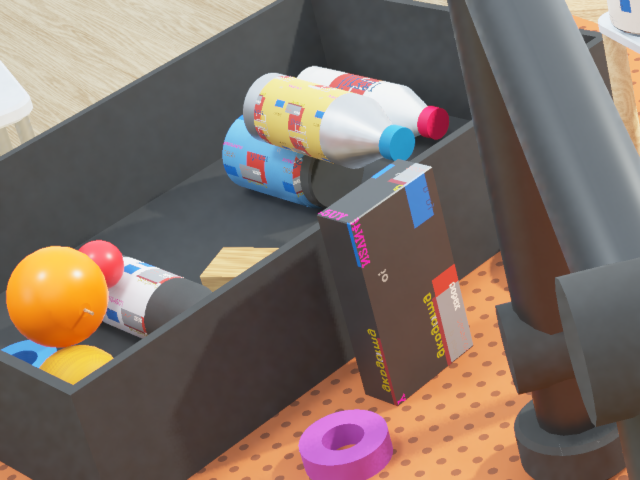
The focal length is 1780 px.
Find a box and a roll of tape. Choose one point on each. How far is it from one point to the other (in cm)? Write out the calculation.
Box: at (396, 280), depth ≈ 131.9 cm
Roll of tape: at (340, 435), depth ≈ 131.7 cm
Difference in the image plane ≈ 12.2 cm
Depth difference = 131.9 - 131.7 = 0.2 cm
Straight-line distance = √(difference in the image plane² + depth difference²) = √(12.2² + 0.2²) = 12.2 cm
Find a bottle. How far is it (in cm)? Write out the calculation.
Pixel: (323, 122)
Edge pixels: (319, 158), (339, 89)
Span in pixels = √((339 - 319)² + (158 - 89)²) = 72 px
Physical span ≈ 6.2 cm
Distance from the camera = focal length × physical span / span in pixels = 1780 × 6.2 / 72 = 153.3 cm
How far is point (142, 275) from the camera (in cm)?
149.1
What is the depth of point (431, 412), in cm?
133.3
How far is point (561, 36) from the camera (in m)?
0.857
